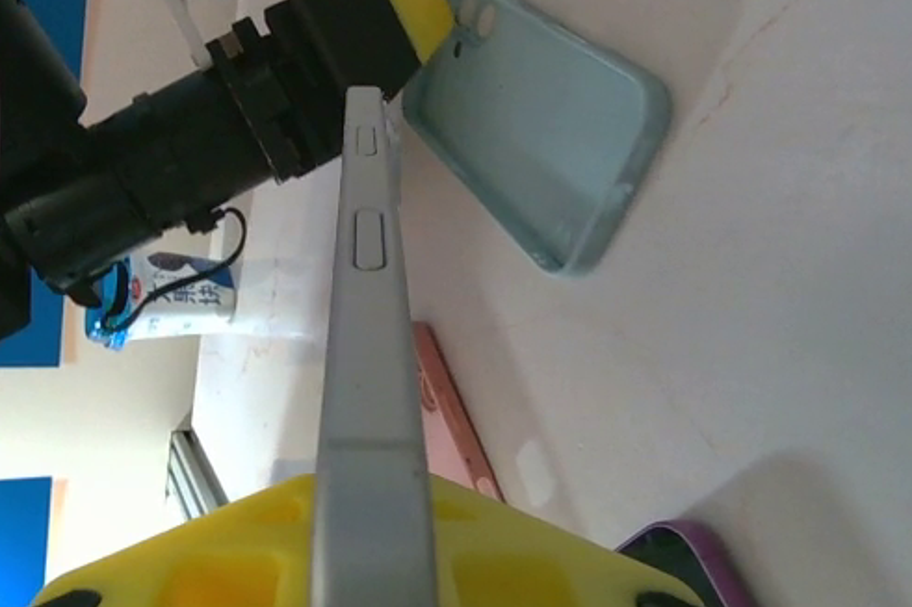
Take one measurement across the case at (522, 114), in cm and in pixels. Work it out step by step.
Real span ~ 7.5 cm
Edge pixels: (476, 196), (571, 32)
Span in the image = sqrt((571 - 476)**2 + (196 - 32)**2) = 190 px
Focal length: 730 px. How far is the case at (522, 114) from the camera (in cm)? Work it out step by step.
Distance from the camera = focal length * real span / span in the image = 730 * 7.5 / 190 = 28.8 cm
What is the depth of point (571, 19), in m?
0.264
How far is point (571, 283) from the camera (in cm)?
25.7
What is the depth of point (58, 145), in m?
0.275
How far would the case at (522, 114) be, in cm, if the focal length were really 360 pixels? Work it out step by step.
Distance from the camera = focal length * real span / span in the image = 360 * 7.5 / 190 = 14.2 cm
